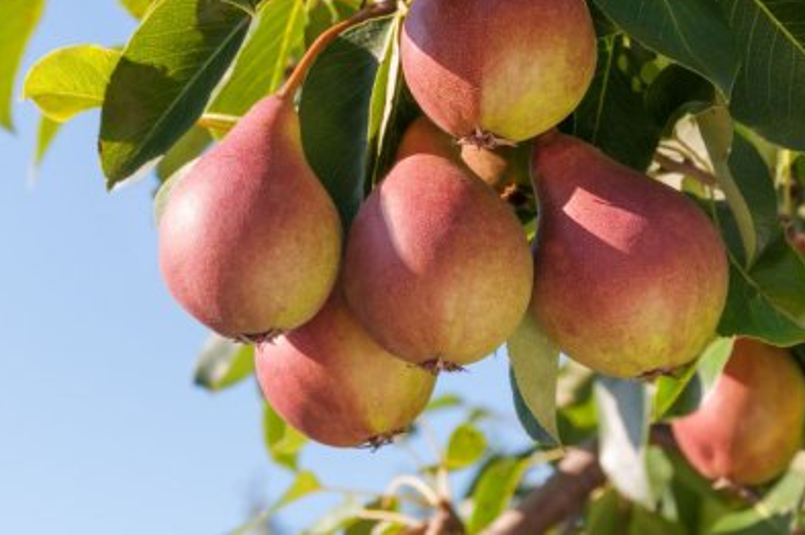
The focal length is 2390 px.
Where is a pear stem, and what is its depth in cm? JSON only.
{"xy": [329, 39], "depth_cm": 87.9}
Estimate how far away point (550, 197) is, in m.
0.819
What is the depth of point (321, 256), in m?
0.797
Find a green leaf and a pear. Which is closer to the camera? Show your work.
Green leaf: at (342, 111), depth ≈ 87.2 cm
Pear: at (436, 258), depth ≈ 77.8 cm
Comparison: 77.8 < 87.2
Closer: pear
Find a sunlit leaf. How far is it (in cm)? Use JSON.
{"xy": [166, 78], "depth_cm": 89.3}
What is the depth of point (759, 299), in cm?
91.3
